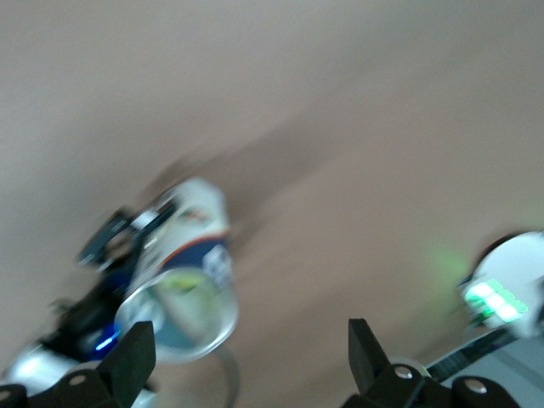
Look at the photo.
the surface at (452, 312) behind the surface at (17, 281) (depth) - 23.9cm
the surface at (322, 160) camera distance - 42.9cm
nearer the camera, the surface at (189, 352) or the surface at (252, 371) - the surface at (189, 352)
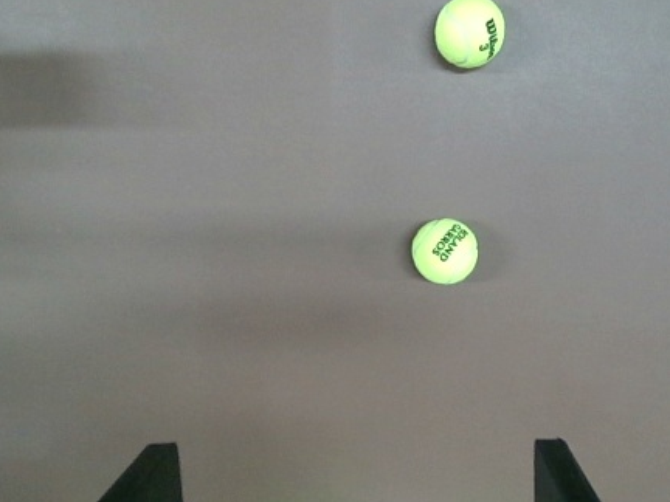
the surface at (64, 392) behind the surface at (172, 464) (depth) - 60.9cm
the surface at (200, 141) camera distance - 66.7cm
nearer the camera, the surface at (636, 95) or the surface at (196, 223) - the surface at (636, 95)
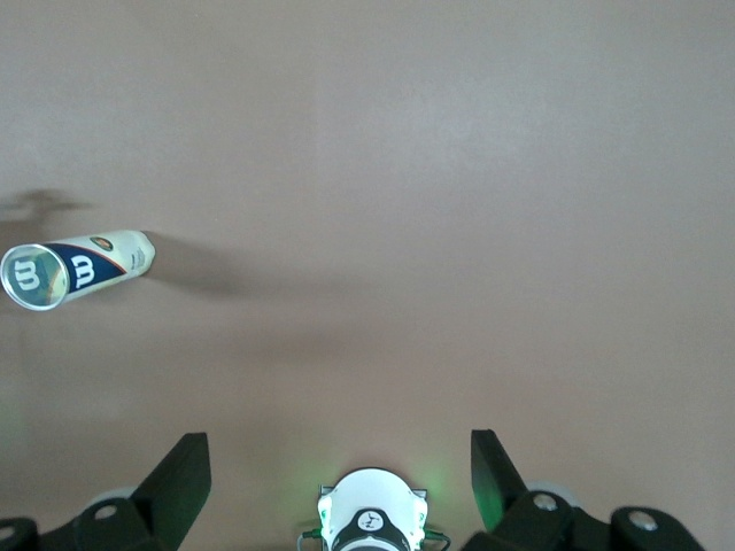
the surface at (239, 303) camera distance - 71.2cm
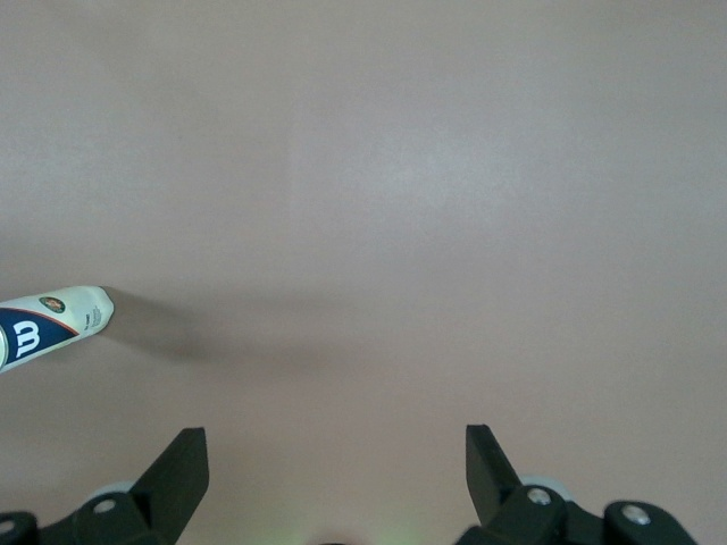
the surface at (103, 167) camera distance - 62.7cm
